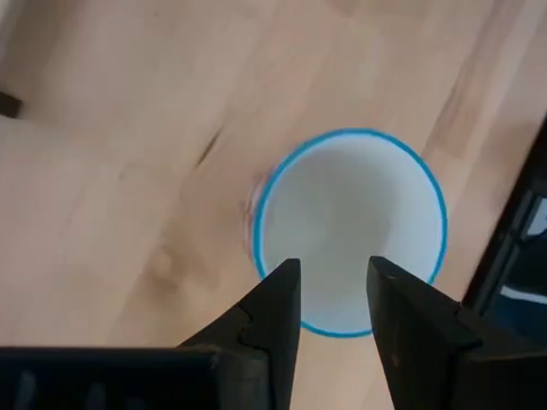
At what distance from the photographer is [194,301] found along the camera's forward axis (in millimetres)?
243

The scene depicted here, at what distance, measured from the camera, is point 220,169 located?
0.784 ft

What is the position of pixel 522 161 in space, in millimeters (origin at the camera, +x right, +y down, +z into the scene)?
(212, -37, 301)

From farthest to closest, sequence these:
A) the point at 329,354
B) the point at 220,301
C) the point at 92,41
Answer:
the point at 329,354 → the point at 220,301 → the point at 92,41

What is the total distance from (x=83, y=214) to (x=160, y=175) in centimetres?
4.9

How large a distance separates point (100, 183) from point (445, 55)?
0.845ft

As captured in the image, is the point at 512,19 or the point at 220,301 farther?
the point at 512,19

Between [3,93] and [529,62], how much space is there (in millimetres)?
366

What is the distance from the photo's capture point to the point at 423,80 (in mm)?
270

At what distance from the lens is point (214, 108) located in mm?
235

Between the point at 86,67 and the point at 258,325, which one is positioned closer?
the point at 258,325

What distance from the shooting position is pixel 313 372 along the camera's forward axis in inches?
10.66

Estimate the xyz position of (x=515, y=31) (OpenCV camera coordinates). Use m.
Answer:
(0.196, -0.140, 0.287)

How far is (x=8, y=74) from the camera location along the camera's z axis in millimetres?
205

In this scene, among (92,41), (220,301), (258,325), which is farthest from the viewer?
(220,301)

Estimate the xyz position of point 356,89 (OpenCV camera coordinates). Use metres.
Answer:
(0.058, -0.081, 0.257)

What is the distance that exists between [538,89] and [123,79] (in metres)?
0.321

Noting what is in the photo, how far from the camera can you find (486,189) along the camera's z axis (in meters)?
0.295

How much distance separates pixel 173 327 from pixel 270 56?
18.7 centimetres

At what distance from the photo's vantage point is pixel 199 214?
23.8 cm

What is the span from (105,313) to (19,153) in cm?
10.4

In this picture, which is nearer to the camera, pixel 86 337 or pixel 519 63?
pixel 86 337

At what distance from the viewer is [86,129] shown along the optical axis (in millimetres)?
217
